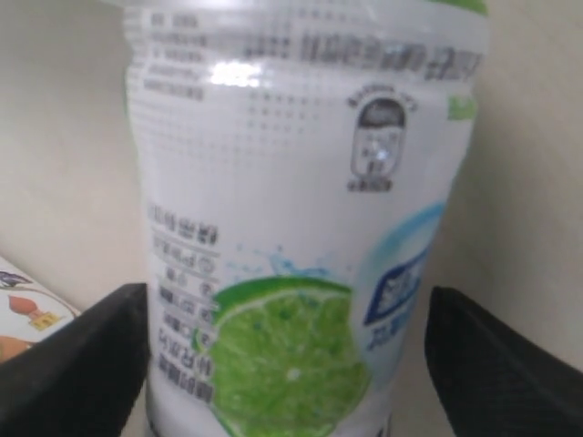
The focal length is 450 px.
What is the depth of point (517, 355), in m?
0.084
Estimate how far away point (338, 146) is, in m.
0.064
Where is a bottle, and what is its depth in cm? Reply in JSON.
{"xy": [301, 228], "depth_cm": 6.9}
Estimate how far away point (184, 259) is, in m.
0.077
